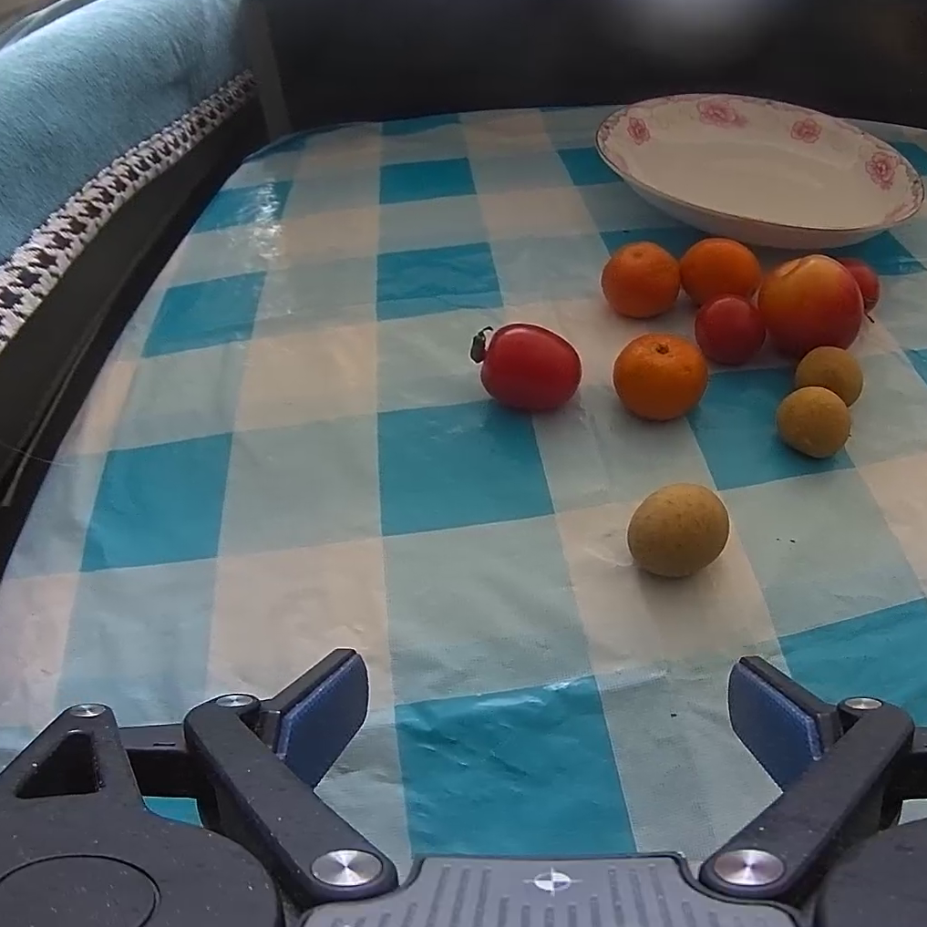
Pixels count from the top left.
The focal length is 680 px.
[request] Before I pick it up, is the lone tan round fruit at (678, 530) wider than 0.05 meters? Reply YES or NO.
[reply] NO.
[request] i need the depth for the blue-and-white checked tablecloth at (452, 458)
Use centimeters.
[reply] 23.1 centimeters or so.
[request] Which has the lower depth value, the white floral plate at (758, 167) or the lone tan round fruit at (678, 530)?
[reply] The lone tan round fruit is closer to the camera.
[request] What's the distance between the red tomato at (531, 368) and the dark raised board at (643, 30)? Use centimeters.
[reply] About 32.0 centimeters apart.
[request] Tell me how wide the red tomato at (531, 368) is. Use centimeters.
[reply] Probably around 3.6 centimeters.
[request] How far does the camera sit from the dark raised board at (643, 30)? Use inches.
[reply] Close to 14.8 inches.
